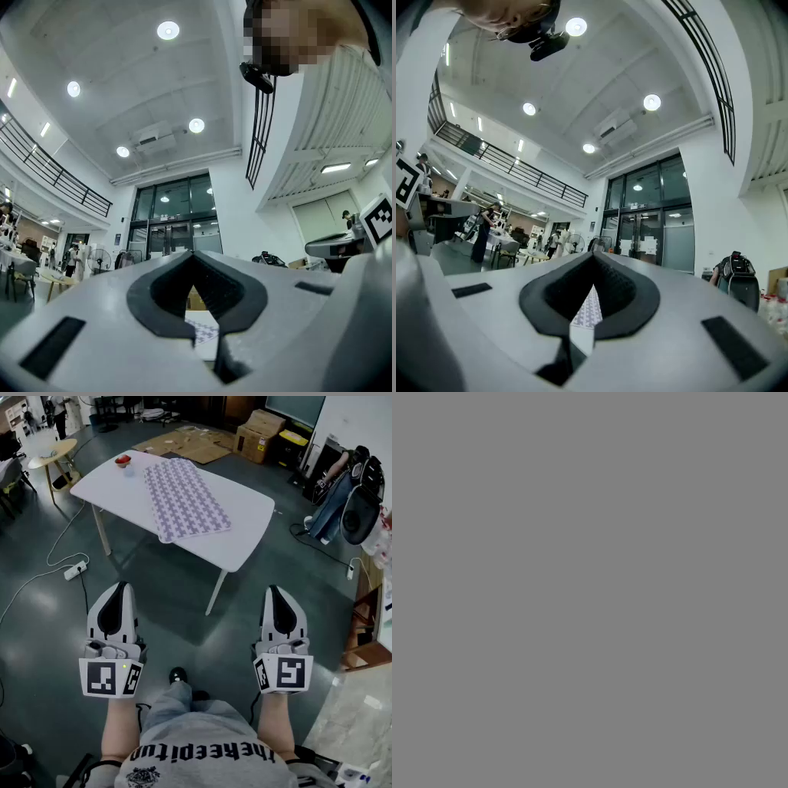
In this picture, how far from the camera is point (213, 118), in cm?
362
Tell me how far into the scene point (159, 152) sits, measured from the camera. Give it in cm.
460
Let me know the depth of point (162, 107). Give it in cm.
319
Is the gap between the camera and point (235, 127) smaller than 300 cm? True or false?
False.
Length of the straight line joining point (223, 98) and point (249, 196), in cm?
337
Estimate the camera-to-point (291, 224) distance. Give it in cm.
311
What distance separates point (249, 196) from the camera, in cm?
380
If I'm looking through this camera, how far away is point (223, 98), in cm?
303
